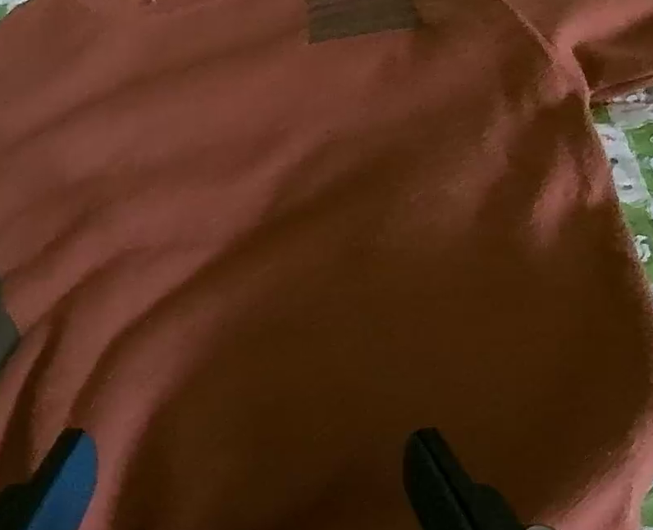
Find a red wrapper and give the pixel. No red wrapper in this image
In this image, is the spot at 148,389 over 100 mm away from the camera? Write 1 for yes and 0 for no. 1
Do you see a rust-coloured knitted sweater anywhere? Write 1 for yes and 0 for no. 1
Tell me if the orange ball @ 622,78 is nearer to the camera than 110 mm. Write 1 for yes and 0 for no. Not in view
